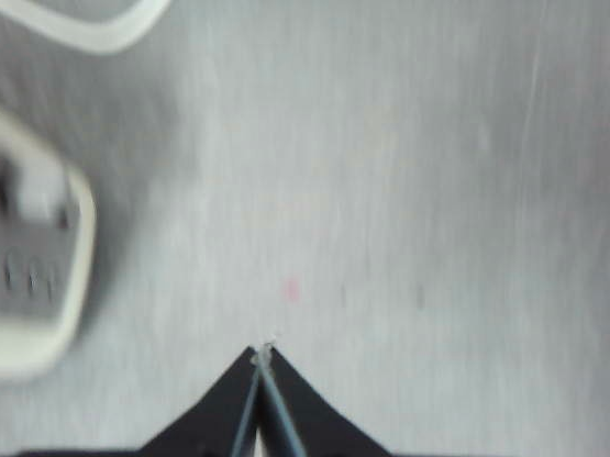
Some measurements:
Where is the toaster located at [0, 231] left-right relative to the gripper fingers, and how far?
0.131 m to the left
The toaster located at [0, 231] — how far ahead of the fingertips along the approach axis?
approximately 0.120 m
